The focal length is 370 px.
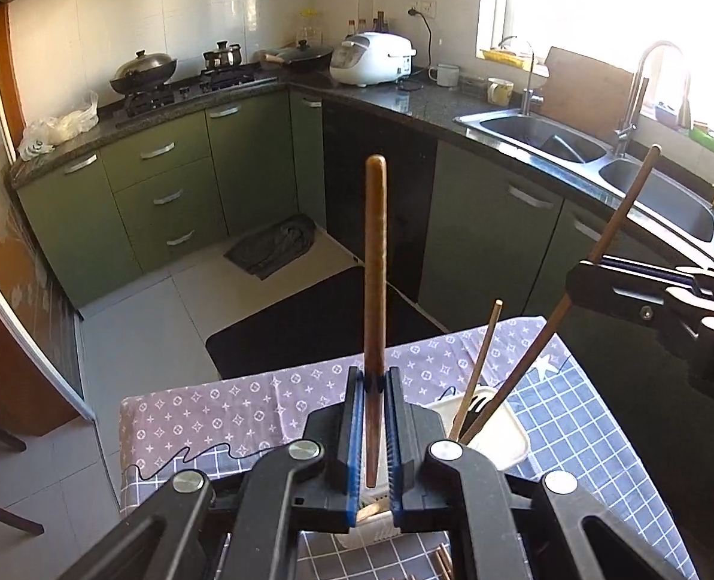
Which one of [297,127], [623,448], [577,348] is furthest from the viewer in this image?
[297,127]

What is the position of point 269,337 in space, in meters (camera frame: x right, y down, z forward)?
(-0.338, 0.182, 1.391)

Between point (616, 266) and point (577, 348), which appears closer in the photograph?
point (616, 266)

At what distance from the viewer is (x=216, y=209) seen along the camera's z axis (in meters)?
1.628

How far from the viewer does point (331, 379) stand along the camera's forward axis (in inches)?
17.14

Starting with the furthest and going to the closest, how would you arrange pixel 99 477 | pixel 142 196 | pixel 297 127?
pixel 297 127
pixel 142 196
pixel 99 477

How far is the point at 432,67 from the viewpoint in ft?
4.583

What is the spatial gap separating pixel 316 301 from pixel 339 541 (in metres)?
1.254

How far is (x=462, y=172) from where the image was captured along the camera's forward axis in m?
0.929

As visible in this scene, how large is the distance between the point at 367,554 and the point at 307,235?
5.522 ft

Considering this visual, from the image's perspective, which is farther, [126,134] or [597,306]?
[126,134]

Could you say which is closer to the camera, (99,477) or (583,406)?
(583,406)

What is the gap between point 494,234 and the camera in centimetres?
93.4

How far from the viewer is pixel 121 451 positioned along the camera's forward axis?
361mm

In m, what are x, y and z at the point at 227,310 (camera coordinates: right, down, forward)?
(-0.554, 0.087, 1.511)

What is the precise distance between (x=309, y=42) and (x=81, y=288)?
5.608 feet

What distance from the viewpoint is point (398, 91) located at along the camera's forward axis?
1214 mm

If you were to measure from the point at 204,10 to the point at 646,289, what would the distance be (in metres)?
2.132

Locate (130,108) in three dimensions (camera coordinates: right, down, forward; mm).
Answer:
(-995, -788, 1241)

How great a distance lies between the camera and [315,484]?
0.237ft

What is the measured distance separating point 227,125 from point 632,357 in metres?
1.650

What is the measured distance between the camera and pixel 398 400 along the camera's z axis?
0.326 ft

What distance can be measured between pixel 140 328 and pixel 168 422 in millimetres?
1267
